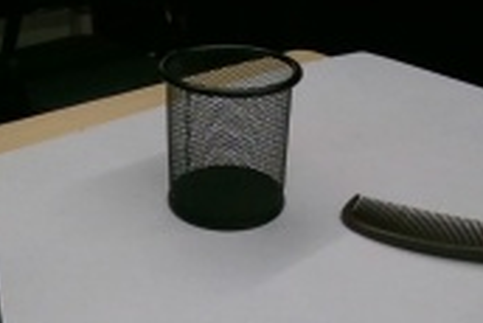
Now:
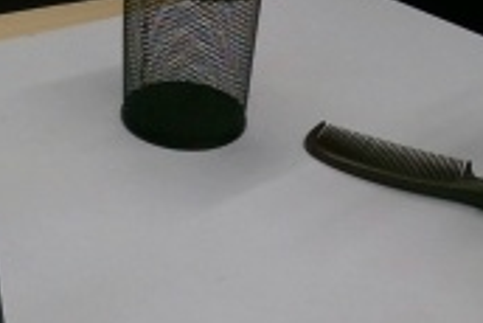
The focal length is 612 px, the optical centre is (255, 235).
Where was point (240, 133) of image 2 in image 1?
[279, 211]
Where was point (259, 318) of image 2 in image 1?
out of view
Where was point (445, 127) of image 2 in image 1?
[477, 191]
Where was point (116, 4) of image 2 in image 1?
[160, 93]
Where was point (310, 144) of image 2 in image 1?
[346, 218]
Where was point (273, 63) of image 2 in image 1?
[307, 140]
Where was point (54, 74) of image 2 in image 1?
[105, 165]
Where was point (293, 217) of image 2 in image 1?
[334, 290]
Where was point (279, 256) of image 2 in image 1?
out of view
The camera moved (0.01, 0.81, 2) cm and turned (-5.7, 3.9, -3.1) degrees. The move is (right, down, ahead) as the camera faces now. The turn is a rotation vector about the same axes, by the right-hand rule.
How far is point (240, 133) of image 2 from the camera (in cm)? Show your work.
In image 1: (279, 211)
Lens distortion: small
With the camera's turn undone = (279, 211) rotated by (5.7, -3.9, 3.1) degrees = (240, 150)
Disparity in y = 150 - 133 = 17 px
Pixels from centre = 150 - 235 = -85 px
Depth = (focal length * move down - pixels from centre * move ahead) / disparity = (612 * 0.81 - (-85) * 2) / 17 = (495.72 - (-170)) / 17 = 665.72 / 17 = 39.2 cm
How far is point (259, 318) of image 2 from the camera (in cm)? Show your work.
In image 1: out of view, so can't triangulate
Depth by eye ~ 28.0 cm
